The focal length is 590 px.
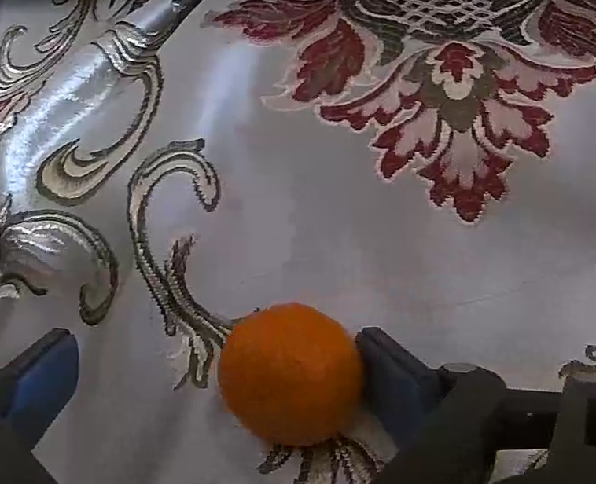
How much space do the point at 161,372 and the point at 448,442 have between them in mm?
111

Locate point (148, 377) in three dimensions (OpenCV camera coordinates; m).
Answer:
(-0.044, 0.041, 0.168)

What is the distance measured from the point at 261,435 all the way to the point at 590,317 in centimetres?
9.6

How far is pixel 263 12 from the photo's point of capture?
0.208 m

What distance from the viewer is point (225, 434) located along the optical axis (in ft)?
0.503

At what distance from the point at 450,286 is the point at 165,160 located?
99mm

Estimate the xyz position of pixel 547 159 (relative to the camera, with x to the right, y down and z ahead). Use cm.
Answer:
(7.4, -2.3, 16.2)

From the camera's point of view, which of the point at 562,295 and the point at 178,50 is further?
the point at 178,50

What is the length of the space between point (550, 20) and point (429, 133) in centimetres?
6.0

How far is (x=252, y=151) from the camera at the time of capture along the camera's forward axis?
0.189 metres

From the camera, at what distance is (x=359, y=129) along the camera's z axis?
7.25 inches

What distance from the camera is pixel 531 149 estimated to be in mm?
164

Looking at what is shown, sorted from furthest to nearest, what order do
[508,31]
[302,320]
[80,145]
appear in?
[80,145]
[508,31]
[302,320]

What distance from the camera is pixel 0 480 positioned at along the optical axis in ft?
0.192

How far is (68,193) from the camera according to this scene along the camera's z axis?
18.9 centimetres

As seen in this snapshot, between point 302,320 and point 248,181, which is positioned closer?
point 302,320

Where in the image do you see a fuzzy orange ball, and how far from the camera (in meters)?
(291, 374), 0.125 meters

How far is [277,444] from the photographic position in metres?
0.146
